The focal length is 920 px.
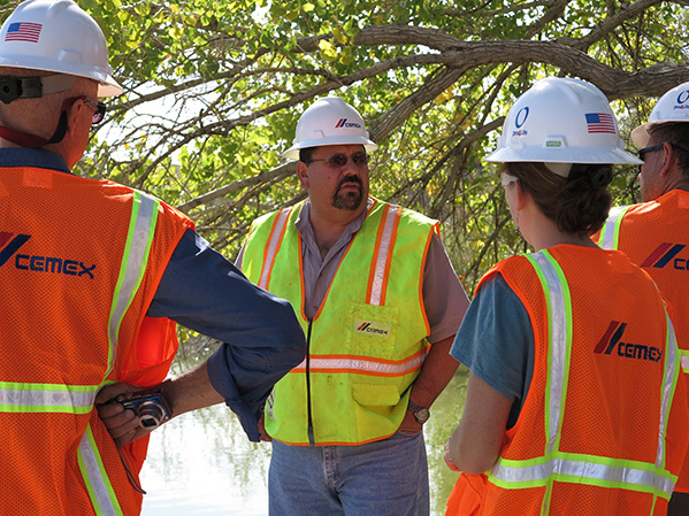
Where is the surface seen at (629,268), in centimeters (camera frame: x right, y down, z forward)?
(70, 3, 224)

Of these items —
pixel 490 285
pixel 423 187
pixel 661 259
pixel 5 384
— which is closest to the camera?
pixel 5 384

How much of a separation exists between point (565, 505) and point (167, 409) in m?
0.95

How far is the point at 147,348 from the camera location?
84.1 inches

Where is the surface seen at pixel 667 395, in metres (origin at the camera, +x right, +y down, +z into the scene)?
(0.80, 0.34, 2.24)

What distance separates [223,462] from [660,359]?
9270 mm

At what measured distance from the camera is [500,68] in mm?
8665

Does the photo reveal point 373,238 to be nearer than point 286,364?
No

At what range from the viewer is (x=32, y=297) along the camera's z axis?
1884 mm

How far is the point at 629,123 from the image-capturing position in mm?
8267

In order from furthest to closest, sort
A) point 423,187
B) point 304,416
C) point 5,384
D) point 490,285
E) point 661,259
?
1. point 423,187
2. point 304,416
3. point 661,259
4. point 490,285
5. point 5,384

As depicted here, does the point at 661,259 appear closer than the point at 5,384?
No

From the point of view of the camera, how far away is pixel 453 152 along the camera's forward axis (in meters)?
6.76

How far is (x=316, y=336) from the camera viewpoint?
3590 millimetres

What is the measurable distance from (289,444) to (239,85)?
133 inches

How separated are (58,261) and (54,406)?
0.30 metres

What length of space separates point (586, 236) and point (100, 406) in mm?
1237

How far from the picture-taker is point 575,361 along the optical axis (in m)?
2.10

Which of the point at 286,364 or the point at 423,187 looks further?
the point at 423,187

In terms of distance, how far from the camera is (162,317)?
2.10 metres

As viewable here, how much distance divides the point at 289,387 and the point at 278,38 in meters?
2.48

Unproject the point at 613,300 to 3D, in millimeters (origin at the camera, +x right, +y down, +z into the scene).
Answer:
(634, 100, 2158)

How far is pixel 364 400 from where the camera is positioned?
3526 mm
